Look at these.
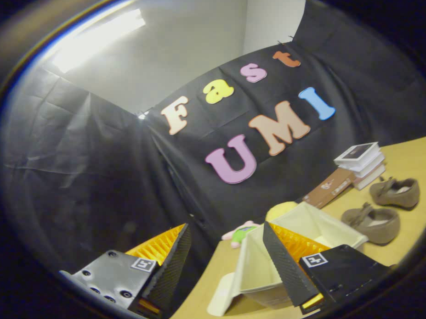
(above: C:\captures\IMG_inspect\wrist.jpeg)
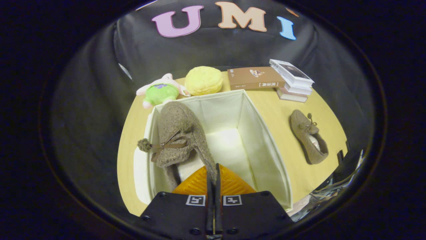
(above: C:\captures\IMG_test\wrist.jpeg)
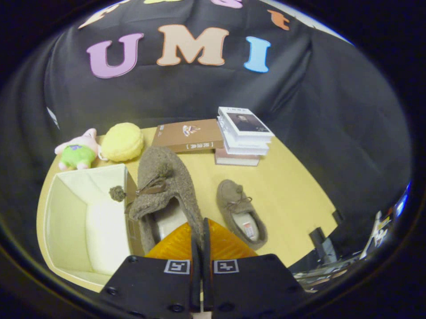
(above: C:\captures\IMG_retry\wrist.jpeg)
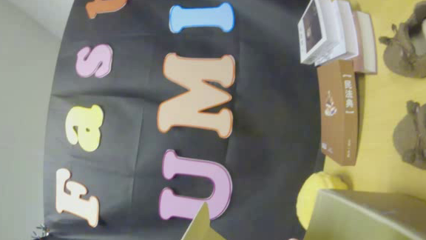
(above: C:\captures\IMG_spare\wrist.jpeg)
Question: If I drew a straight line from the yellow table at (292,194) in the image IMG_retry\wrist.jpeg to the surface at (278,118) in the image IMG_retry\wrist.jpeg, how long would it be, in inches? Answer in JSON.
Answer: {"answer_in": 33.1}

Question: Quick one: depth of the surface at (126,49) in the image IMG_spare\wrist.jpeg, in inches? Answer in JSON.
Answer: {"answer_in": 41.7}

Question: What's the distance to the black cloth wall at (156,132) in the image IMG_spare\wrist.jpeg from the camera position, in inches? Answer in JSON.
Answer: {"answer_in": 38.8}

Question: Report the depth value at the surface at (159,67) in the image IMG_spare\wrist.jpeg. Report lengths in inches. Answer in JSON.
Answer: {"answer_in": 40.7}

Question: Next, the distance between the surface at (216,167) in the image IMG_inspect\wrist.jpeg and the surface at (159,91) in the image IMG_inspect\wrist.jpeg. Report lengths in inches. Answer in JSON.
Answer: {"answer_in": 38.8}

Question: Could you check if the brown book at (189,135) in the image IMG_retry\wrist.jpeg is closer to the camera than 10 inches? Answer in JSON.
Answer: {"answer": false}

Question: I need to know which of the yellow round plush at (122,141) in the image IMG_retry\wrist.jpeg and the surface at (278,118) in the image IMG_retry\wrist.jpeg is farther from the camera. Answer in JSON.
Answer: {"answer": "surface at (278,118) in the image IMG_retry\\wrist.jpeg"}

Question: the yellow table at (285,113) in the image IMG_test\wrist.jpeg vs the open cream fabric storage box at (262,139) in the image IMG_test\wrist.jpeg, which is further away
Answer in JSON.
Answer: {"answer": "yellow table"}

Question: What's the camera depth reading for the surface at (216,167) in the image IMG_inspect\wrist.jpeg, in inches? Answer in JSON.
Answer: {"answer_in": 41.3}

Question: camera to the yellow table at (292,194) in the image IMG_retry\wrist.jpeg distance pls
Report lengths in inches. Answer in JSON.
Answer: {"answer_in": 18.1}

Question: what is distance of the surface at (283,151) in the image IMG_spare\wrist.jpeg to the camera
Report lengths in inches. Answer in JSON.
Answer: {"answer_in": 38.0}

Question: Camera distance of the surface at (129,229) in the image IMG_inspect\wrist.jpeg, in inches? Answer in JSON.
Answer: {"answer_in": 21.3}

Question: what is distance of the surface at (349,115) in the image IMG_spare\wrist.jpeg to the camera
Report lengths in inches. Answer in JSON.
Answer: {"answer_in": 20.8}

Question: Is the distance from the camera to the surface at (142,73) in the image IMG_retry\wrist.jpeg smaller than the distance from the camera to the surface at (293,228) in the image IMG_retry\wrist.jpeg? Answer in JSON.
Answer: {"answer": false}

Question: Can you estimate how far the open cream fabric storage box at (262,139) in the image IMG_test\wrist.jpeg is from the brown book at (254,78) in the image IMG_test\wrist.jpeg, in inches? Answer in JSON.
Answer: {"answer_in": 15.8}

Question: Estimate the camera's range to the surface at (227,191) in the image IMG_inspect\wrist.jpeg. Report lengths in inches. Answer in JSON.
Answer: {"answer_in": 41.4}

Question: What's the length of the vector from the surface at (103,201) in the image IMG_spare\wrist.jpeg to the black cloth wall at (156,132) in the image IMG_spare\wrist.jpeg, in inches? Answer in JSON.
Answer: {"answer_in": 17.2}

